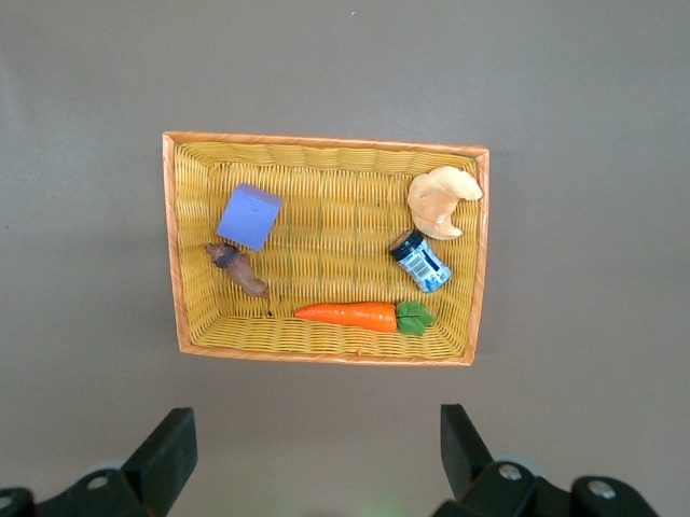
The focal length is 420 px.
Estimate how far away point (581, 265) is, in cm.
59.0
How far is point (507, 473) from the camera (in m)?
0.10
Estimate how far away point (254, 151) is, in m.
0.51
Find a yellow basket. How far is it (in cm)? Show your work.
Location: (341, 189)
Endpoints: (169, 243), (486, 257)
Span in pixels = sqrt((486 - 169)^2 + (257 - 243)^2) = 317 px
Real span: about 39.4 cm
Depth = focal length * real span / span in pixels = 420 * 39.4 / 317 = 52.2 cm
